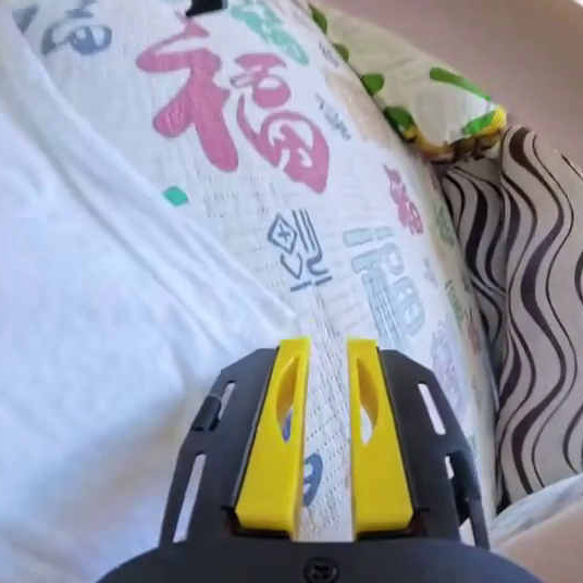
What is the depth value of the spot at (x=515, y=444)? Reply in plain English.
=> Close to 0.535 m.
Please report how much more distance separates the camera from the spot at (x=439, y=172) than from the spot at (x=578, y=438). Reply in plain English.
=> Close to 0.405 m.
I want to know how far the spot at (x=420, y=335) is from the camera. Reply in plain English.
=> Maybe 0.391 m.
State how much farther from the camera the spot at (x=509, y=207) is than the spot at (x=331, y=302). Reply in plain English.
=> Approximately 0.357 m.
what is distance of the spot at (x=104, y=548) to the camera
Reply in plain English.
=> 0.103 m, roughly.
